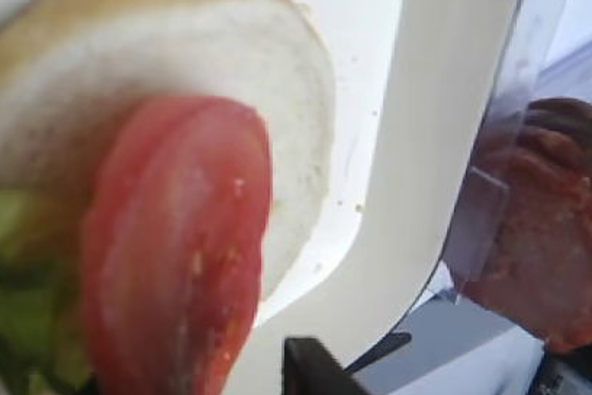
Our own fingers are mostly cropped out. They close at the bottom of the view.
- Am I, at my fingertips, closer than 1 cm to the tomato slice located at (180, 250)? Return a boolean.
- false
